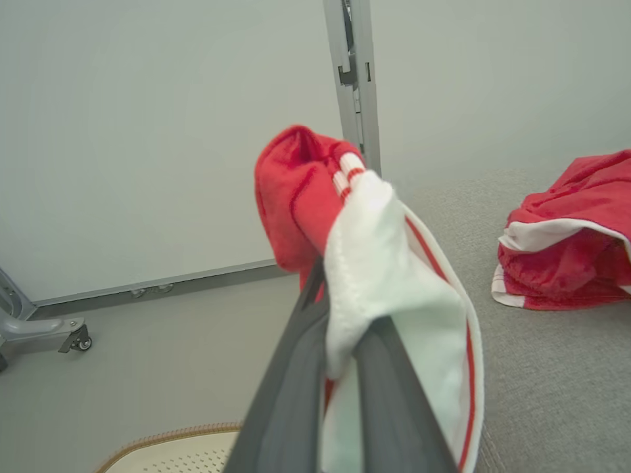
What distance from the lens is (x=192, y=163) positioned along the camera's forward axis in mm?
734

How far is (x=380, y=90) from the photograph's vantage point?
0.67 m

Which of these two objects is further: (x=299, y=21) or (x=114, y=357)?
(x=114, y=357)

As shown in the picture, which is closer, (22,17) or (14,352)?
(22,17)

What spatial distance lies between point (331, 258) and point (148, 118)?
0.74 metres

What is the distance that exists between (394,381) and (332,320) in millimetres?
20

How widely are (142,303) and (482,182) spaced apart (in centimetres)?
93.8

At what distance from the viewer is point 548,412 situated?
0.655ft

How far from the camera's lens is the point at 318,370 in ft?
0.22

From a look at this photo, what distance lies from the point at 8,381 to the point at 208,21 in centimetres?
97.7

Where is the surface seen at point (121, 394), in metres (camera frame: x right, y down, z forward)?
(-0.419, 0.343, 0.705)

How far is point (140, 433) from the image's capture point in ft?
2.04

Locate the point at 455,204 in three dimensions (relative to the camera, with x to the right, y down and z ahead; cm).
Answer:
(18.2, -4.1, 41.1)

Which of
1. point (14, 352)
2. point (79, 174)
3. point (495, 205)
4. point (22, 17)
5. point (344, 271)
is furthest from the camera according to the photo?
point (14, 352)

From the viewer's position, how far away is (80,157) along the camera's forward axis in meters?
0.72

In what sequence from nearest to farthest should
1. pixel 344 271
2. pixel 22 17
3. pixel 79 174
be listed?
pixel 344 271 < pixel 22 17 < pixel 79 174

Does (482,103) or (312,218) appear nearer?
(312,218)

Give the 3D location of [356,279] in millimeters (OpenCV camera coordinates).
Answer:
(10, 10, 77)

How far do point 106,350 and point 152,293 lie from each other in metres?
0.20

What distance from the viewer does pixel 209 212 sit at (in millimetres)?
801

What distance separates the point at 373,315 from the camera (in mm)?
75

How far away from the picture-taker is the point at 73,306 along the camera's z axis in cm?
97.6

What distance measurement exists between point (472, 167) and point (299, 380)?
81.5 centimetres
